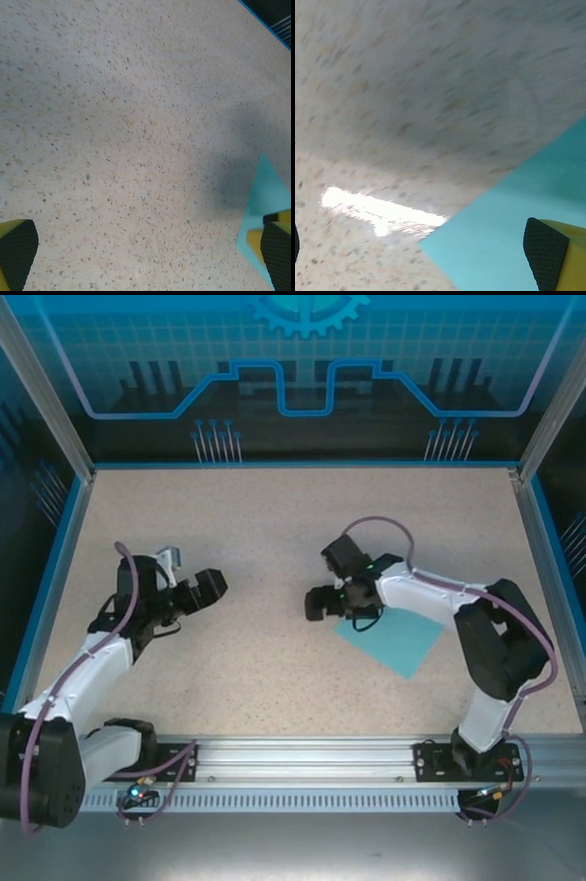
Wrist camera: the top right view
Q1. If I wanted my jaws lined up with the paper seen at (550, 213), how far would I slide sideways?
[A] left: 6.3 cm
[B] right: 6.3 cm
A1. [B] right: 6.3 cm

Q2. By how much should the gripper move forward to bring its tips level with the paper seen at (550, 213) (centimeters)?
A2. 1.9 cm.

